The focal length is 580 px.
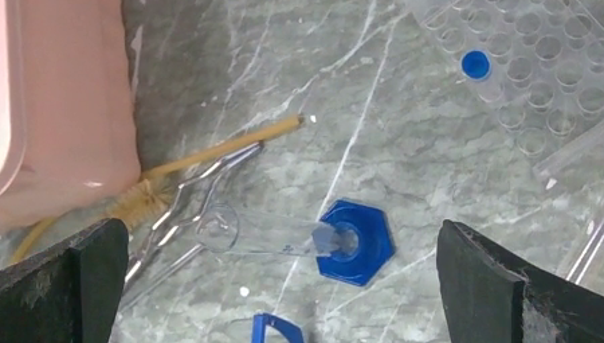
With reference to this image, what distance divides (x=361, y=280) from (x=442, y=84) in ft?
0.452

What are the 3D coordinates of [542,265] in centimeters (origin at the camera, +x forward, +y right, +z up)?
(34.0, 14.1, -5.5)

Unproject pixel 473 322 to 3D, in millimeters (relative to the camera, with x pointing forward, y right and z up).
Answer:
(117, 34, -30)

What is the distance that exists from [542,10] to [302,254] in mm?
220

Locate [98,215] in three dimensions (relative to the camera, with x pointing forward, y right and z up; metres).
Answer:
(0.470, -0.164, -0.036)

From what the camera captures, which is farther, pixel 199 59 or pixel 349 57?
pixel 199 59

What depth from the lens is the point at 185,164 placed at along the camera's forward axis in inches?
17.56

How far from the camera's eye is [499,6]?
0.366 meters

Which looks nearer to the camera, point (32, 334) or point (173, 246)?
point (32, 334)

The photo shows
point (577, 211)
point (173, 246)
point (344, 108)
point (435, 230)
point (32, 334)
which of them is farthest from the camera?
point (173, 246)

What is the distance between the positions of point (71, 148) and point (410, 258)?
227mm

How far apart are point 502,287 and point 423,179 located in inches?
10.98

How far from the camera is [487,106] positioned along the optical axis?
0.364 metres

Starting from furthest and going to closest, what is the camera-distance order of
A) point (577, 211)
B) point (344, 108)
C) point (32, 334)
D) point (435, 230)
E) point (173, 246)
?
point (173, 246), point (344, 108), point (435, 230), point (577, 211), point (32, 334)

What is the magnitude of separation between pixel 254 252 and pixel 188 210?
0.212ft

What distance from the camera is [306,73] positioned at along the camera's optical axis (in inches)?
16.52

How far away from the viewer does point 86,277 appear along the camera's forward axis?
0.407ft

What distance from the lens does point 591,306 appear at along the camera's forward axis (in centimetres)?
8.8

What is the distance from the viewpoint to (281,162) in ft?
1.370

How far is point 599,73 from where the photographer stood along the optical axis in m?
0.339

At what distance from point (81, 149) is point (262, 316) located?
16.1 cm

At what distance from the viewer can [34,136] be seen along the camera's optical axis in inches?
13.33

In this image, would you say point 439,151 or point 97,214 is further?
point 97,214
